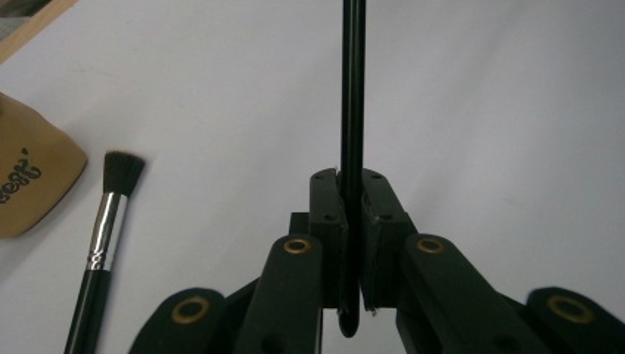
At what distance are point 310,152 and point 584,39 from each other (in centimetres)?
17.1

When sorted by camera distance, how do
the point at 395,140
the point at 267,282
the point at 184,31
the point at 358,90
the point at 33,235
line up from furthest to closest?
the point at 184,31
the point at 33,235
the point at 395,140
the point at 358,90
the point at 267,282

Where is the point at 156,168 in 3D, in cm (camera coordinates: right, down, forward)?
(-10.2, -0.5, 20.9)

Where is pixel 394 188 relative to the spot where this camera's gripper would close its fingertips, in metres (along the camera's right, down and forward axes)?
(0.033, -0.001, 0.055)

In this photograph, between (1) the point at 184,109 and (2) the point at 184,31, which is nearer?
(1) the point at 184,109

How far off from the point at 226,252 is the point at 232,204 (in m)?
0.028

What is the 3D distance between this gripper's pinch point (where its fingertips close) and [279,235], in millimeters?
68

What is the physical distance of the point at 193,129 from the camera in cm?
21.7

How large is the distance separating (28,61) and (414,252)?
39.2 cm

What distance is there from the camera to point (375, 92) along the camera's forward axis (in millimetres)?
199

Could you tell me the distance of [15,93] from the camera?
0.282m

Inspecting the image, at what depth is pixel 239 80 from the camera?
228 mm

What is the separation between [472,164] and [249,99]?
144 millimetres

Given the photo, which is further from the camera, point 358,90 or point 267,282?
point 358,90

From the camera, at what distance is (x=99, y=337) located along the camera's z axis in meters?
0.167

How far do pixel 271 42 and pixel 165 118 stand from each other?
0.314ft

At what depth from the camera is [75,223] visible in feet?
0.668

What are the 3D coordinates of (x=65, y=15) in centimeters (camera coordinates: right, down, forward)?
(-25.2, -16.4, 32.3)

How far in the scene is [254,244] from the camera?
0.172 metres

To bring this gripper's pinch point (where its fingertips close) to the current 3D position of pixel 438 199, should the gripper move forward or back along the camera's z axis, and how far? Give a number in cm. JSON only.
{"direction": "forward", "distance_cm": 4.8}

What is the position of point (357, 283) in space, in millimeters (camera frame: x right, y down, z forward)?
(12, 30, 88)

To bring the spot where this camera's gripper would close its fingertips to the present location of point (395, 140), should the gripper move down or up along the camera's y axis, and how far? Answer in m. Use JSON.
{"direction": "up", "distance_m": 0.028}

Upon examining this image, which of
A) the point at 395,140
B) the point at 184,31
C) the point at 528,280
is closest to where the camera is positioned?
the point at 528,280

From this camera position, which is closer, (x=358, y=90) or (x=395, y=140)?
(x=358, y=90)

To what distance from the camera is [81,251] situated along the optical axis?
7.62 inches

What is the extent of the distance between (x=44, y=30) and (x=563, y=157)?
0.446 metres

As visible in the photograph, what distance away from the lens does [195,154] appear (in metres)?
0.208
